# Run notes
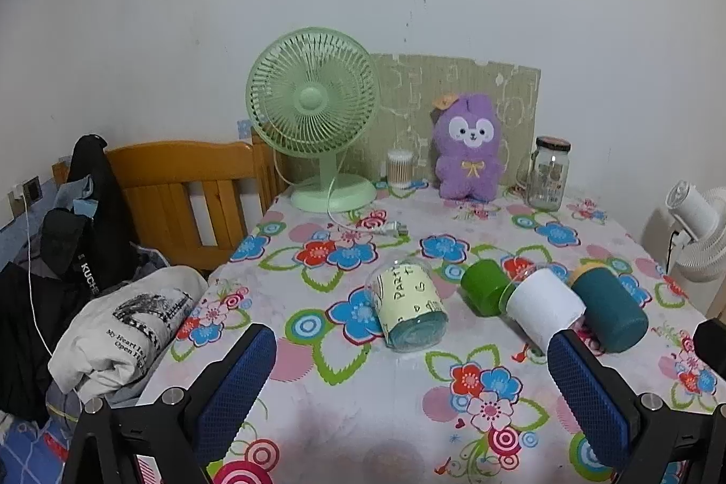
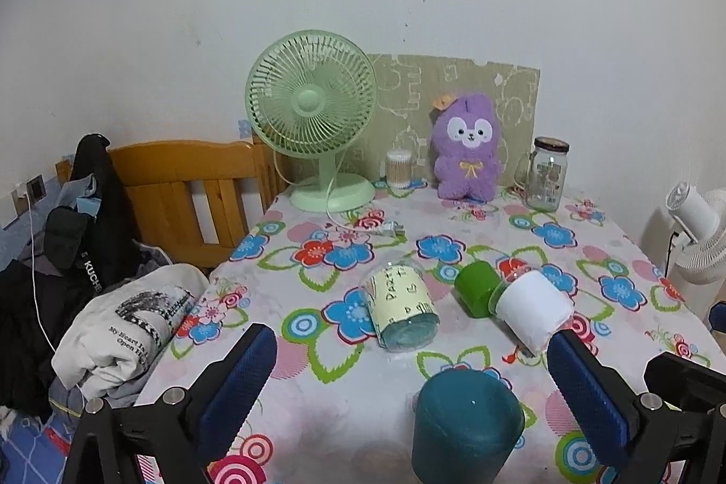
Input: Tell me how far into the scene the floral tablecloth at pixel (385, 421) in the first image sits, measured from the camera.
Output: 9.6 inches.
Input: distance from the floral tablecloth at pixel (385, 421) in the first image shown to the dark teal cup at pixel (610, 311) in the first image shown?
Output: 9.9 inches.
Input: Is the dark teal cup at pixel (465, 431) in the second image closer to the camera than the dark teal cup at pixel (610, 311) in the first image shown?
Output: Yes.
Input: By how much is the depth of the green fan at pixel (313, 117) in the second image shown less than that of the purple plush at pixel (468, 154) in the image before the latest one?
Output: 5.8 inches.
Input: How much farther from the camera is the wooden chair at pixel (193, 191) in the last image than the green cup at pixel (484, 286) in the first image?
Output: 15.1 inches.
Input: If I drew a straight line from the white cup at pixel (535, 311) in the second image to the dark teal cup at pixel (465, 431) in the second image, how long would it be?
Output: 7.3 inches.
